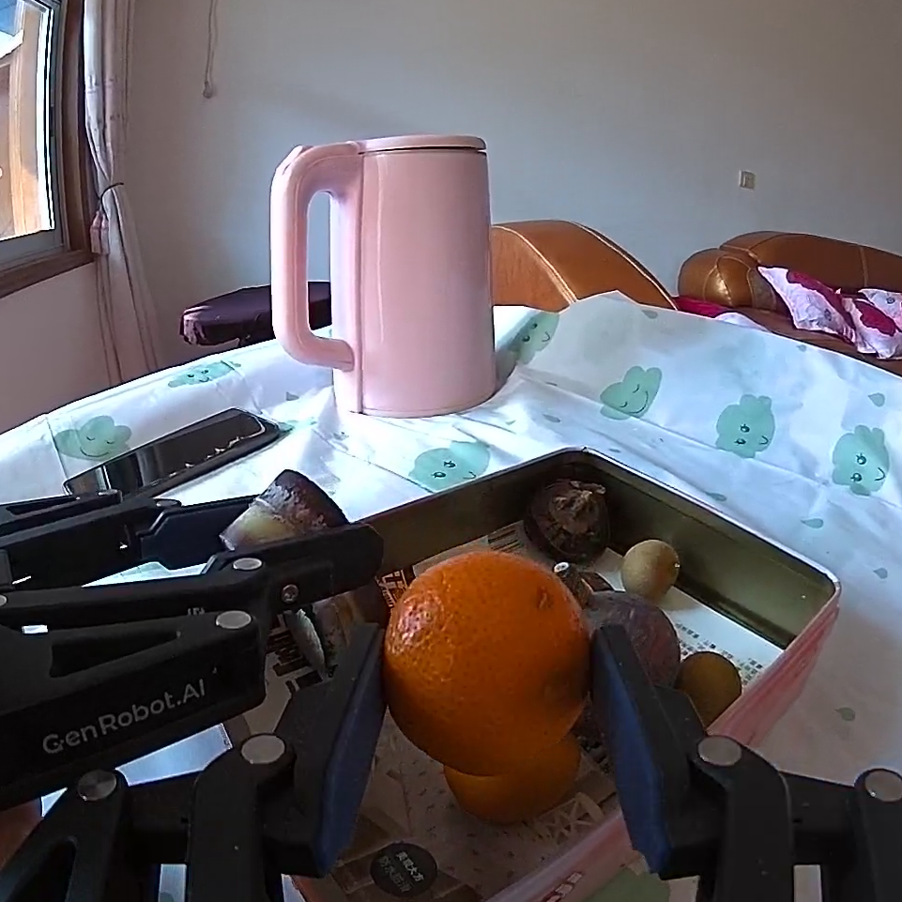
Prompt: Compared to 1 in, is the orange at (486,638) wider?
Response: yes

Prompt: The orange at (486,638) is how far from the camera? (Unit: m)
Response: 0.10

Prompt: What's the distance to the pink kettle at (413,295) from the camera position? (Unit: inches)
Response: 16

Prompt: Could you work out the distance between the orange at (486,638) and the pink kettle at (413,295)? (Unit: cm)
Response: 35

